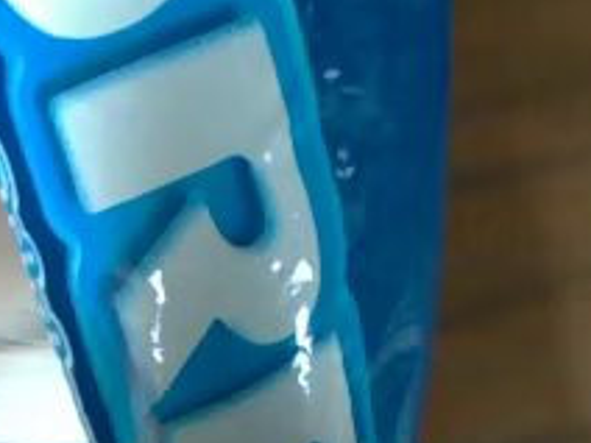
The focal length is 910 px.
> Estimate depth: the surface at x=500, y=243. [mm] Leave out the unit.
136
> Can you tell how far the surface at x=321, y=369 is from the camera in mm? Leave out the unit.
70
> Distance of the surface at x=294, y=26 from the lens in mm? Leave out the unit.
63
> Checking: how far is the surface at x=352, y=266 from my camera right now in mm? Leave out the unit.
71
